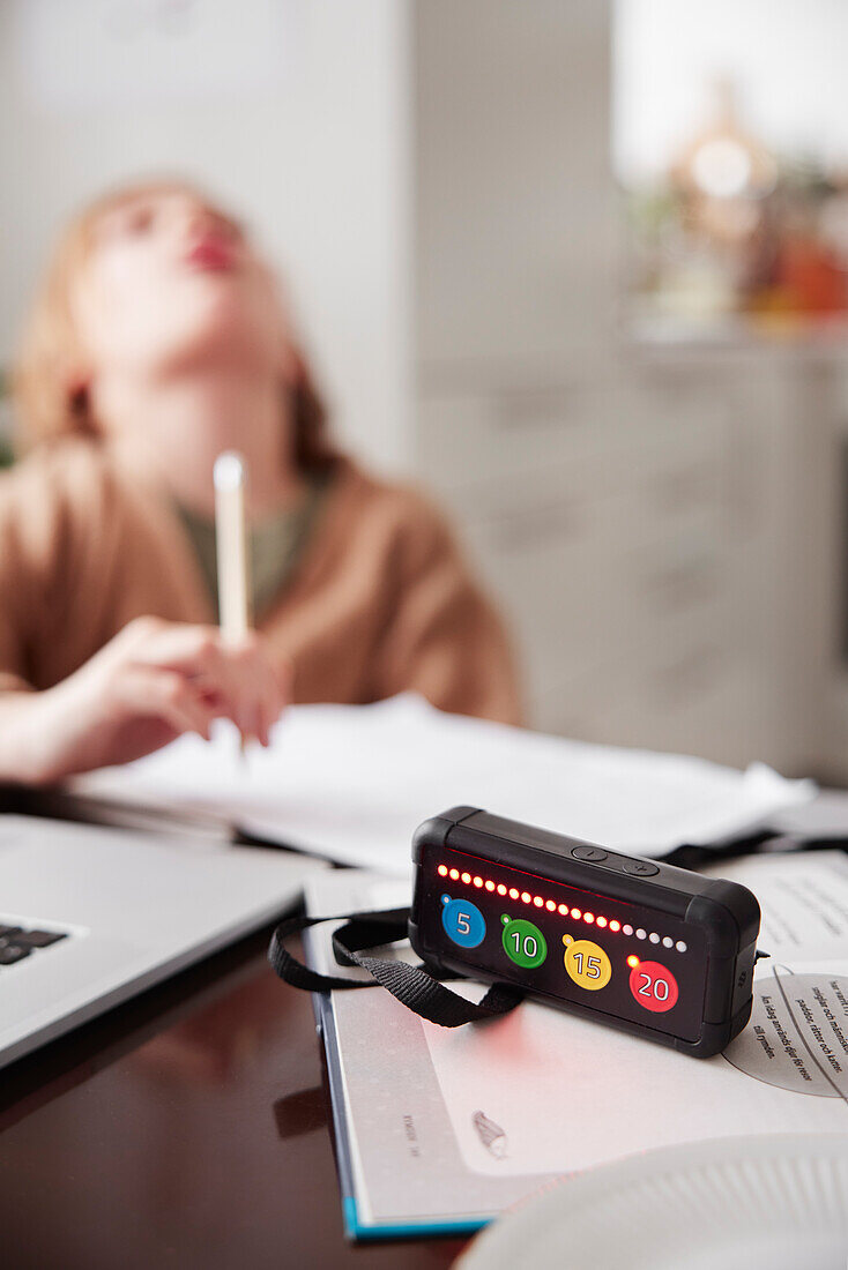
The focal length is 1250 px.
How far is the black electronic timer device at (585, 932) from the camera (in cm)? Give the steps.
Edge pixels: (415, 884), (753, 981)
True size ~ 12.7 cm
Size in the image = sqrt((753 - 415)**2 + (981 - 884)**2) = 352 px
Depth = focal length * true size / size in the image = 1250 * 12.7 / 352 = 45.1 cm
